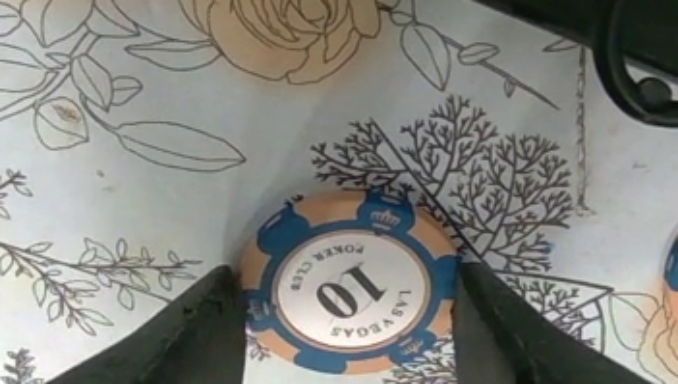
Determine the distance from point column 126, row 159 to point column 617, row 74.
(A) 78mm (B) 40mm
Answer:
(A)
Determine the distance from point column 545, row 222 to point column 508, row 39.
(A) 52mm (B) 35mm
Answer:
(B)
Determine the distance from point column 329, row 35 to point column 169, row 240.
(A) 47mm (B) 28mm
Answer:
(A)
Tell me if point column 169, row 240 is nearer to the camera than 90mm.
(A) Yes (B) No
Answer:
(B)
